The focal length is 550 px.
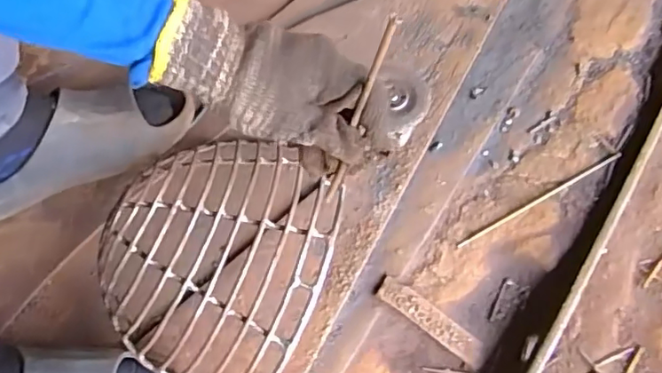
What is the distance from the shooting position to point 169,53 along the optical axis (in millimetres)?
350

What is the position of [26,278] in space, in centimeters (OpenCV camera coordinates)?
(-31.4, 9.5, 56.5)

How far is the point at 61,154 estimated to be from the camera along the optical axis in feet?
1.787

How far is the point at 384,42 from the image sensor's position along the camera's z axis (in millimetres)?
331

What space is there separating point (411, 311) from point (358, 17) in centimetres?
36.3

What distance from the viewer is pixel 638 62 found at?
0.680 m

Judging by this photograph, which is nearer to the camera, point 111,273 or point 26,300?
point 111,273

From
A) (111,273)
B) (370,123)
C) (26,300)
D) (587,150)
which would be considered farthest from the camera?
(587,150)

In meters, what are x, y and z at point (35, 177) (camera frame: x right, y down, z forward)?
(-0.295, -0.009, 0.547)

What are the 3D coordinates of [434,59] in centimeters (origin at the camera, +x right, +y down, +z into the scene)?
(12.2, -14.9, 64.6)

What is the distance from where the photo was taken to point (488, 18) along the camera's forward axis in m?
0.655

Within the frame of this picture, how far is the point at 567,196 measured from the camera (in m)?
0.614

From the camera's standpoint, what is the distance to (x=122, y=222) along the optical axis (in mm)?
505

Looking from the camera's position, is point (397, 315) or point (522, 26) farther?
point (522, 26)

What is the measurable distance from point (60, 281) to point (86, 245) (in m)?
0.044

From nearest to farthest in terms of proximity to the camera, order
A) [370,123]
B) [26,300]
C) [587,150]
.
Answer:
[370,123], [26,300], [587,150]

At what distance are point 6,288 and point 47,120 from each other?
17.9cm

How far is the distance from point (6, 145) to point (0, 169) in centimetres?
2.6

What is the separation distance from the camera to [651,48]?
690 mm

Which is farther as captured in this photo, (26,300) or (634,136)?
(634,136)

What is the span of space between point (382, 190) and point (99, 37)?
335 mm

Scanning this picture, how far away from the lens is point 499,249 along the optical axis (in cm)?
59.7

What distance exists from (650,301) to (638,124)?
20.3 cm
